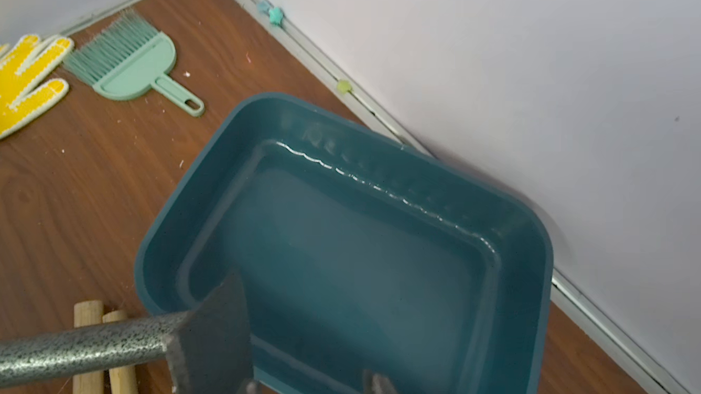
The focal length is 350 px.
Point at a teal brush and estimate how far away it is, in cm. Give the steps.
Position in the image: (125, 63)
Edges: (122, 100), (170, 38)
Apparent size = √((170 - 122)² + (100 - 38)²) = 78 px
True size ≈ 11.4 cm
Depth = focal length · true size / apparent size = 350 · 11.4 / 78 = 51.2 cm
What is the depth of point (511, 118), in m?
0.339
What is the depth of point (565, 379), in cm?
35.6
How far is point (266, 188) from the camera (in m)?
0.420
